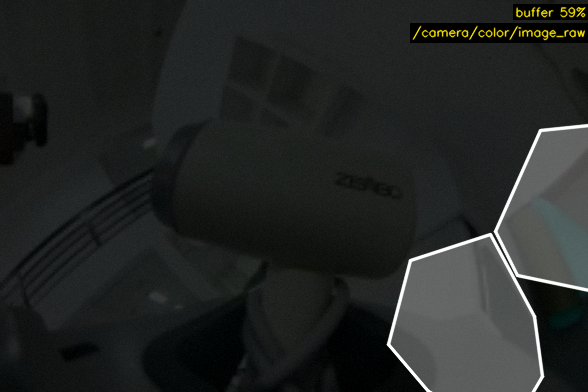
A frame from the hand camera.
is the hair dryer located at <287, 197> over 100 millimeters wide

No

